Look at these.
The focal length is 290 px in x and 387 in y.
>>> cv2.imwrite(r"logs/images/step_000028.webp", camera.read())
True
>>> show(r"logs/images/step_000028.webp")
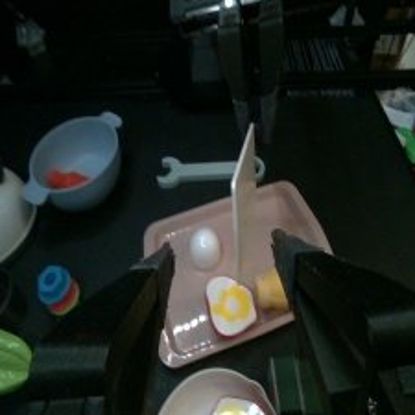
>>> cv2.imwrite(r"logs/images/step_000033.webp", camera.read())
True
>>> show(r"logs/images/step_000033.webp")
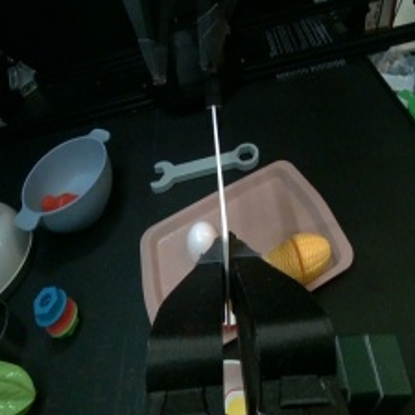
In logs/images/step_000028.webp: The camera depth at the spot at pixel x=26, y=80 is 63.4 cm.
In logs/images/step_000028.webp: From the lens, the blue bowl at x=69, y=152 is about 45.1 cm away.
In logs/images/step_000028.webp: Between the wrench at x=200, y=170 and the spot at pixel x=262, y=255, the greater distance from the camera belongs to the wrench at x=200, y=170.
